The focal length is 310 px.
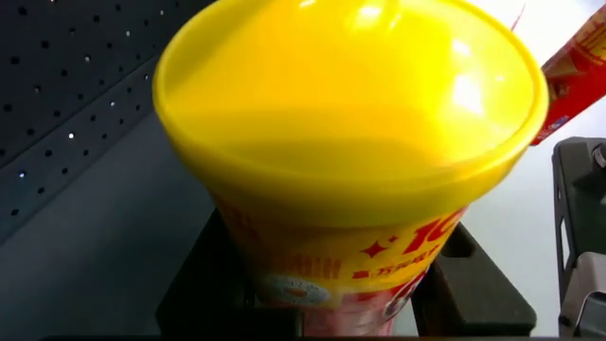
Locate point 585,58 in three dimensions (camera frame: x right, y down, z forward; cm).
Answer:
(28.0, -11.6, 30.7)

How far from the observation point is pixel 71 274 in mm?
247

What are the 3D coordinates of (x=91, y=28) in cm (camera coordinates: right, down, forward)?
(-19.5, -13.5, 28.5)

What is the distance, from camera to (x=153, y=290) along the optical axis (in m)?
0.239

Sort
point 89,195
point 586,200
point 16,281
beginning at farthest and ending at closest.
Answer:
point 586,200
point 89,195
point 16,281

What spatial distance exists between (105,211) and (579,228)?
549mm

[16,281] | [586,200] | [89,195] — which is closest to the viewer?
[16,281]

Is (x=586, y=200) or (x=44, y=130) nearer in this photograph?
(x=44, y=130)

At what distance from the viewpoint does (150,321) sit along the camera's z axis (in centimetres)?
22.4

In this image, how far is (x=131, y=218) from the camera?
280mm

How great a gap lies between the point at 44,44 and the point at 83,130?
8.1 cm

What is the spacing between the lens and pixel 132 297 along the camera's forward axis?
23.6cm

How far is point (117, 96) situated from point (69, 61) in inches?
2.32

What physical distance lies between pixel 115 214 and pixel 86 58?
15.0cm

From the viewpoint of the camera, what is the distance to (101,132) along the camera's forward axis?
0.324 metres

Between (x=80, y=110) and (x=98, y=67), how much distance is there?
45mm

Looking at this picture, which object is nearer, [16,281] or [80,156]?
[16,281]

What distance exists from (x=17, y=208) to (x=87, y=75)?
0.438ft

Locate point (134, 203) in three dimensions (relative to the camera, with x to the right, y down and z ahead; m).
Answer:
(-0.158, 0.026, 0.291)

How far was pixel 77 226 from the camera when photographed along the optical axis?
0.274 m

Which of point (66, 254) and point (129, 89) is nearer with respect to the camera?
point (66, 254)

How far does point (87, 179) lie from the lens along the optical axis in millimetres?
309

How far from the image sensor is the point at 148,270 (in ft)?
0.818
